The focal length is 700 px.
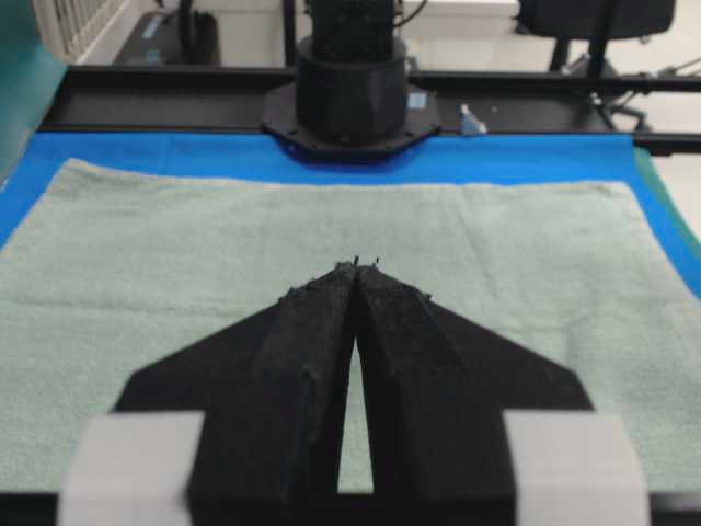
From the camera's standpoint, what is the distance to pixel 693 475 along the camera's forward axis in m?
0.088

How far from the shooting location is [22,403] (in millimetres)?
89

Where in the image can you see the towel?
[351, 225]

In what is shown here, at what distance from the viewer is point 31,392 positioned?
0.090 m

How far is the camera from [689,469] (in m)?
0.089

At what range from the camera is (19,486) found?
8.6cm
